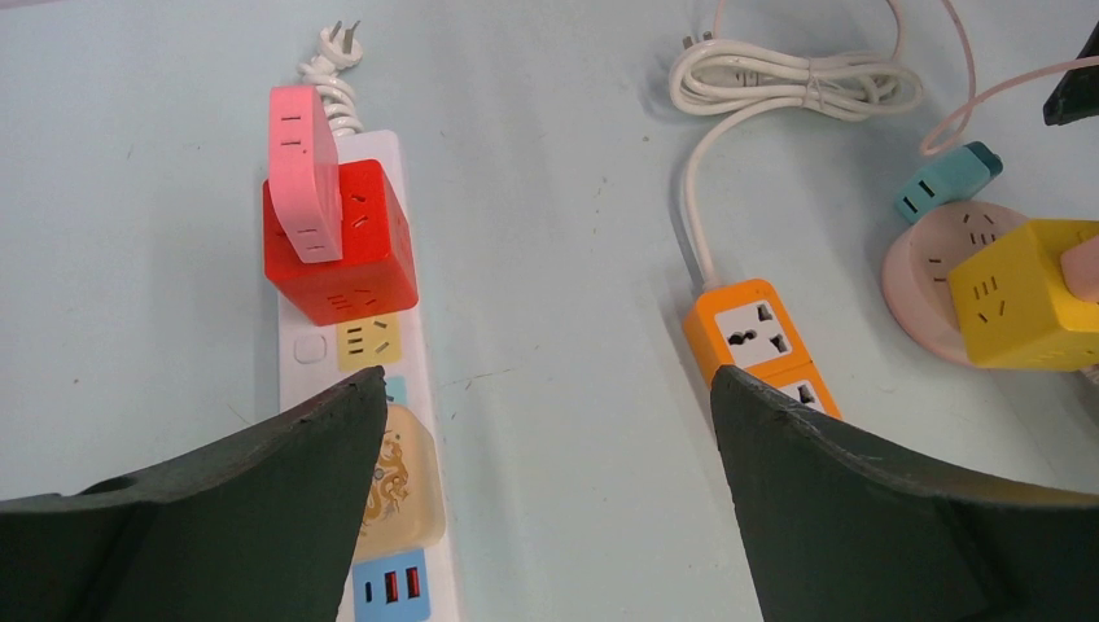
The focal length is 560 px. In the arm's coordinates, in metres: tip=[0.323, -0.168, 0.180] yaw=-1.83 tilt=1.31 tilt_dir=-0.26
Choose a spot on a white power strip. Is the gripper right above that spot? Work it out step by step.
White power strip: at (310, 372)
Spot straight below the gripper: (548, 480)
Error right in the image ~ -0.126 m
Error up in the image ~ 0.051 m
Image right, in the arm's axes = (cos(yaw), sin(yaw)) = (cos(-1.83), sin(-1.83)) = (-0.256, -0.967)
Image up, in the arm's axes = (-sin(yaw), cos(yaw)) = (0.967, -0.256)
Move = error right * image right + error up * image up = -0.126 * (-0.256, -0.967) + 0.051 * (0.967, -0.256) = (0.082, 0.109) m
Goal = tip + move = (0.323, -0.168) + (0.082, 0.109) = (0.405, -0.059) m
Length of the move = sqrt(0.082**2 + 0.109**2) = 0.136 m
Lined up (within 0.02 m)? 0.136 >= 0.02, so no
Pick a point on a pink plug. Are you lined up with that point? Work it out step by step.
Pink plug: at (303, 182)
Spot straight below the gripper: (548, 480)
Error right in the image ~ -0.092 m
Error up in the image ~ 0.087 m
Image right, in the arm's axes = (cos(yaw), sin(yaw)) = (cos(-1.83), sin(-1.83)) = (-0.256, -0.967)
Image up, in the arm's axes = (-sin(yaw), cos(yaw)) = (0.967, -0.256)
Move = error right * image right + error up * image up = -0.092 * (-0.256, -0.967) + 0.087 * (0.967, -0.256) = (0.108, 0.067) m
Goal = tip + move = (0.323, -0.168) + (0.108, 0.067) = (0.431, -0.101) m
Length of the move = sqrt(0.108**2 + 0.067**2) = 0.127 m
Lined up (within 0.02 m)? 0.127 >= 0.02, so no
